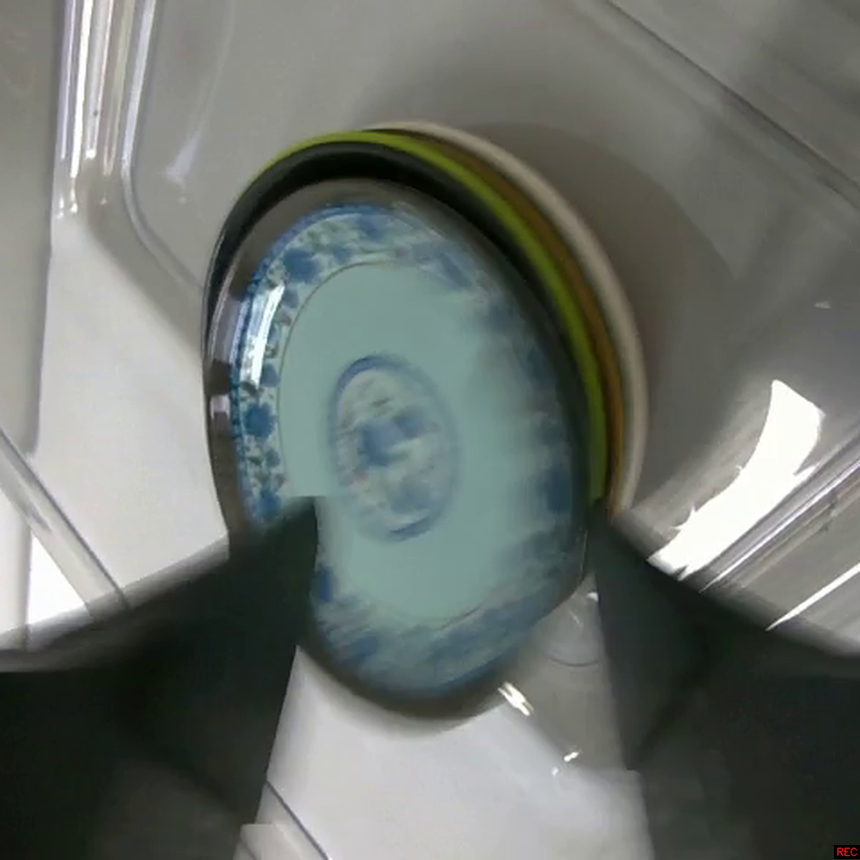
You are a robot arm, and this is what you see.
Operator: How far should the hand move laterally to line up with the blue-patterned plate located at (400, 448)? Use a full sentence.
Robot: Seen from the wrist camera, the blue-patterned plate located at (400, 448) is offset from the fingertips by 1.6 cm to the left.
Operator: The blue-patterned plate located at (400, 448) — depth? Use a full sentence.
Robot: Measured from the camera, the blue-patterned plate located at (400, 448) is 19.6 cm away.
